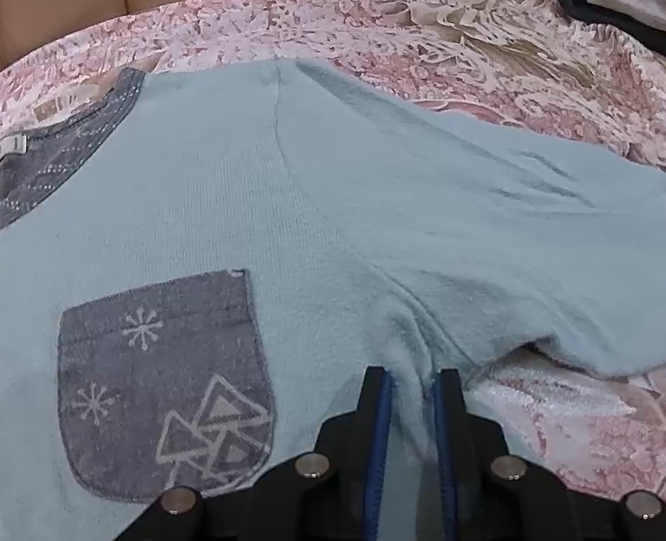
lens-to-grey patterned chest pocket seen at (161, 387) distance: 12.6 cm.
the light blue long-sleeved shirt seen at (207, 230) to the grey patterned chest pocket seen at (161, 387) straight line: 5.7 cm.
the sleeve seen at (586, 252) camera distance: 15.2 cm.
Euclidean distance the spot at pixel (141, 365) to the sleeve seen at (586, 252): 16.7 cm.
which farther the spot at pixel (309, 407) or the spot at pixel (76, 291): The spot at pixel (76, 291).
the light blue long-sleeved shirt seen at (207, 230) observed depth: 15.4 cm.
estimated depth of the spot at pixel (334, 448): 8.7 cm.
the spot at pixel (141, 365) distance from viewpoint: 13.0 cm.
